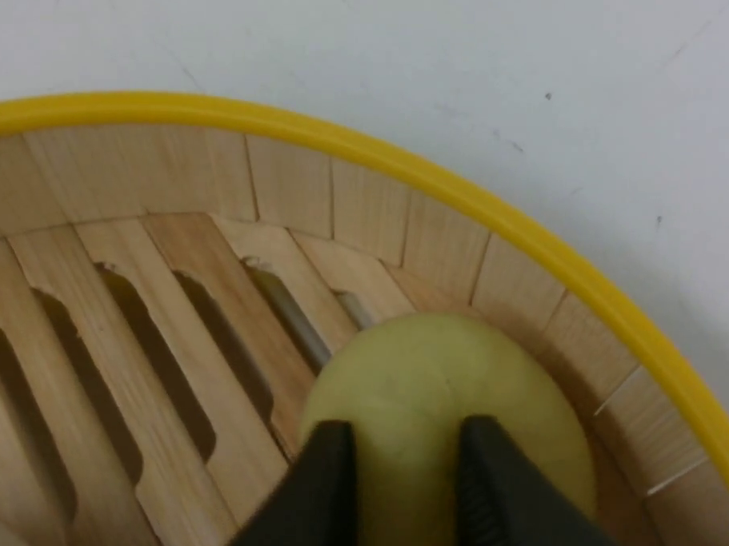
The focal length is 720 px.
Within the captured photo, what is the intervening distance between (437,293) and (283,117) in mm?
54

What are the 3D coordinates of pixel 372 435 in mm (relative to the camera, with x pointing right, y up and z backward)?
(1, -25, -111)

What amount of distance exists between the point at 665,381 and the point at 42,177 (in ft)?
0.438

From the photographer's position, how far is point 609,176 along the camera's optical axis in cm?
22.9

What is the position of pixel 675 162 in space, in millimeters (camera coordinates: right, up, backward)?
(100, 35, -233)

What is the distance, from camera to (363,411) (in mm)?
114

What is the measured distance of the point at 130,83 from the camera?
242mm

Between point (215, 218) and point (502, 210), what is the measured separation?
71 millimetres

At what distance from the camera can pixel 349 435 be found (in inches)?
4.34

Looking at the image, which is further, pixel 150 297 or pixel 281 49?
pixel 281 49

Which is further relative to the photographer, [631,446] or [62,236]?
[62,236]

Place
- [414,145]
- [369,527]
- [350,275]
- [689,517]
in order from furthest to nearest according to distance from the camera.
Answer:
[414,145] → [350,275] → [689,517] → [369,527]

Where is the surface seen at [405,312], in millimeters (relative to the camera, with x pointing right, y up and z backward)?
(10, -9, -170)

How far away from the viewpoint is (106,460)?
6.01 inches

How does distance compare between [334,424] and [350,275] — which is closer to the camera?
[334,424]

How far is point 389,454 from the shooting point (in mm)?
110

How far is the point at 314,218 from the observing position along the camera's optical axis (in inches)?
6.74

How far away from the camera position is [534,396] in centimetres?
12.1

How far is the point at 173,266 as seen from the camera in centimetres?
17.5

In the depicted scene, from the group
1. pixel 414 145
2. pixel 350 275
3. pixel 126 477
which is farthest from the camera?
pixel 414 145

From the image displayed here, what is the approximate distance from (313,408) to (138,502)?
5.1 cm

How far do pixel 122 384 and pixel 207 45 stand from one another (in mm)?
137

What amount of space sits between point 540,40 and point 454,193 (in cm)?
13.7
